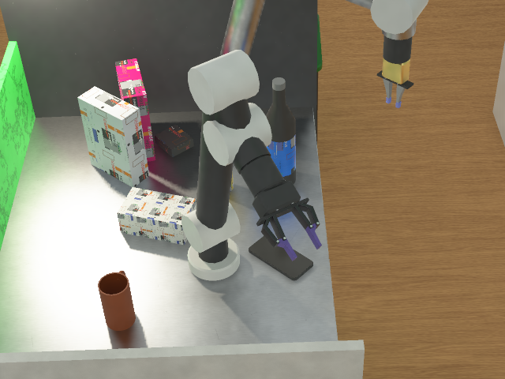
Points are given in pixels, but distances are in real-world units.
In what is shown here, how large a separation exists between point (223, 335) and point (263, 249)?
0.849 feet

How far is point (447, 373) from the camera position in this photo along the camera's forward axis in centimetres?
294.0

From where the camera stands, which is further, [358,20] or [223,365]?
[358,20]

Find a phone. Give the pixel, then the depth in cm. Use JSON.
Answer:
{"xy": [281, 259], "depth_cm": 209.6}

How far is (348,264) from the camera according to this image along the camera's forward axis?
3.31 m

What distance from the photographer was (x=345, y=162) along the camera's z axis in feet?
12.26

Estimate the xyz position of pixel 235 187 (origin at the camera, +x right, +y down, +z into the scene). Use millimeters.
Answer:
(-43, -5, 2298)

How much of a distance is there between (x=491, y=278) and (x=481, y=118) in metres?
0.93

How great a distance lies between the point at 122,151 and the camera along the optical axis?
224.4 centimetres

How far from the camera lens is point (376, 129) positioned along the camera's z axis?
3885mm

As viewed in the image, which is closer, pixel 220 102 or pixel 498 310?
pixel 220 102

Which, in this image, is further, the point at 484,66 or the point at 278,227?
the point at 484,66

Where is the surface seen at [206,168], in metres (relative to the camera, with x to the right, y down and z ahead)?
(-0.092, -0.042, 1.823)

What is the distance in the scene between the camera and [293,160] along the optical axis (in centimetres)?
225.0

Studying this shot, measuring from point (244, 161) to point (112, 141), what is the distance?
0.65 meters

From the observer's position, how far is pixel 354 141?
3831mm

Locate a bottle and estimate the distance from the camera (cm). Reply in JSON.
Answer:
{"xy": [282, 132], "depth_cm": 216.8}

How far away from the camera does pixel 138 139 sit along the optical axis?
224.6cm

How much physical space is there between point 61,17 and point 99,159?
374 mm
